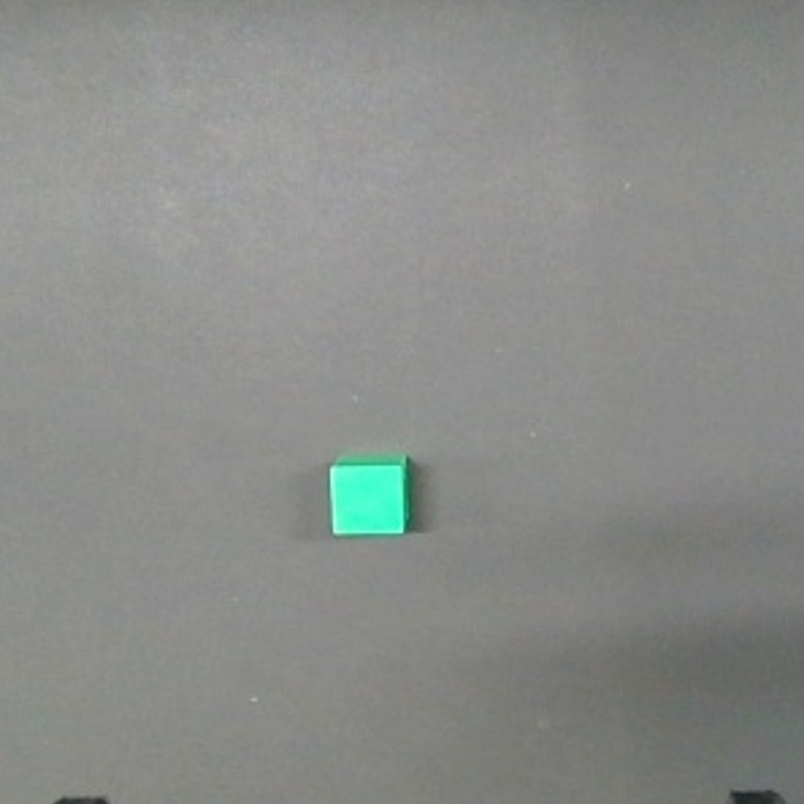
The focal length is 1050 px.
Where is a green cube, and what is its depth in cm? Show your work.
Position in the image: (369, 483)
Edge pixels: (369, 456), (369, 534)
Apparent span = 534 − 456 = 78 px
True span ≈ 4.1 cm
Distance from the camera = focal length × true span / apparent span = 1050 × 4.1 / 78 = 55.2 cm
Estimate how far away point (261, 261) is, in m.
0.54
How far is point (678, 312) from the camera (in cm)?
54.6
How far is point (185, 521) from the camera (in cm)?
56.2
